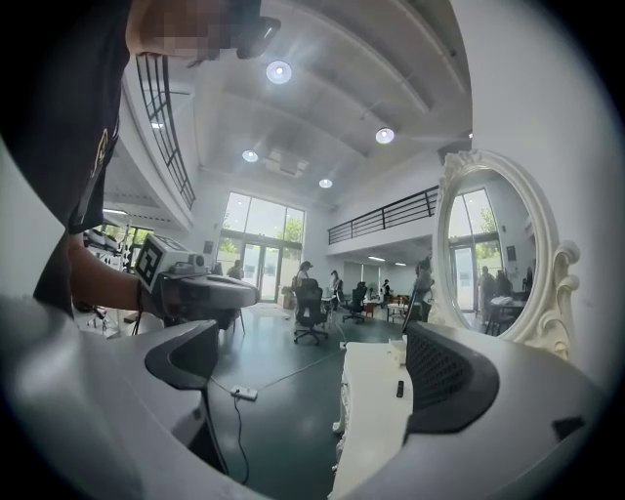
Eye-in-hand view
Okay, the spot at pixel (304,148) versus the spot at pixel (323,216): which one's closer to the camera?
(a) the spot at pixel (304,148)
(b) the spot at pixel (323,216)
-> a
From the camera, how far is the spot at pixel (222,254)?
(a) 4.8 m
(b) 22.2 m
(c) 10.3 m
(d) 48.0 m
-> a
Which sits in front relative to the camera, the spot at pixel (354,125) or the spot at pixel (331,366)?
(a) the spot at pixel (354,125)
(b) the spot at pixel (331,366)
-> b
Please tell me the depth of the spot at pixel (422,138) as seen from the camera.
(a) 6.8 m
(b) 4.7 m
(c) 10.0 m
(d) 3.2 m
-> d
